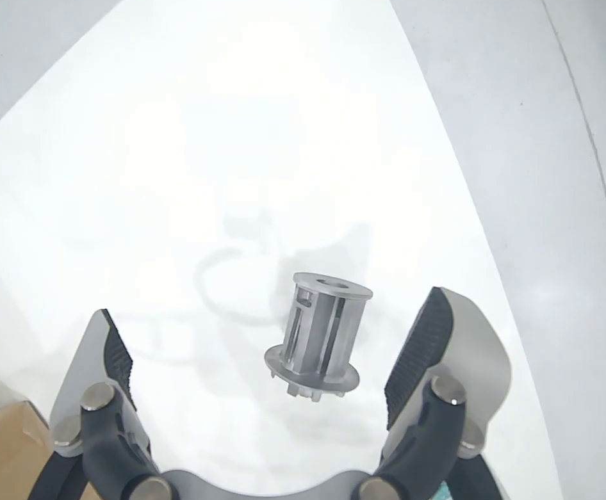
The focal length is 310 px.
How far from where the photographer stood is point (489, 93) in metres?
0.722

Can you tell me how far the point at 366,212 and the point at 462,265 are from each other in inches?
2.59

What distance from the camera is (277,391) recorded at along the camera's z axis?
221mm

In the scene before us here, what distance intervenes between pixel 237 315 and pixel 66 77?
178mm

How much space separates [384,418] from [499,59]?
31.69 inches

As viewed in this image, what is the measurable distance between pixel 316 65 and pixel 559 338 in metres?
1.006

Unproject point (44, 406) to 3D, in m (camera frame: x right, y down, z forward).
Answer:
(-0.231, 0.140, 0.240)

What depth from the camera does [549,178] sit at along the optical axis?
754 mm

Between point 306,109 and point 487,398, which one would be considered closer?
point 487,398

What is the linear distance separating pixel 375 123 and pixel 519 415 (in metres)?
0.218

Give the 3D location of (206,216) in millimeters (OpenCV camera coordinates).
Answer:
(-62, -18, 191)

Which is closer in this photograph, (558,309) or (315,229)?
(315,229)

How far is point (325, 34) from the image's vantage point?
0.539 feet

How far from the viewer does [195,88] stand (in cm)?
17.3

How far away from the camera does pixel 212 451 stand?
239mm

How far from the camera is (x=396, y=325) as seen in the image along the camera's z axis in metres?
0.202

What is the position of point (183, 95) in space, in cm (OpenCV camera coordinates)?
(-6.8, -8.4, 17.4)

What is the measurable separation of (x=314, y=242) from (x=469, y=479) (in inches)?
5.39

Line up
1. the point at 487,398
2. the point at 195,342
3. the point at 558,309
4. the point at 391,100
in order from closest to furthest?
1. the point at 487,398
2. the point at 391,100
3. the point at 195,342
4. the point at 558,309

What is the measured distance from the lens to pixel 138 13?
0.537ft

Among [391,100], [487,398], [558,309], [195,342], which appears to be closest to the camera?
[487,398]

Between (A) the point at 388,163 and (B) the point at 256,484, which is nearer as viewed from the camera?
(A) the point at 388,163

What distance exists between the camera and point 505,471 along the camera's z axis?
8.90 inches
